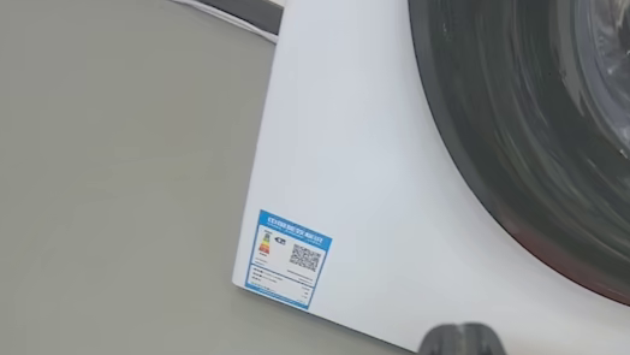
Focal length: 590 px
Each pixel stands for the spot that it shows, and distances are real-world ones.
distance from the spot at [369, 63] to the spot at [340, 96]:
3.8 cm
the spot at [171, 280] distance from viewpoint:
65.5 cm
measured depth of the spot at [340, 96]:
46.3 cm
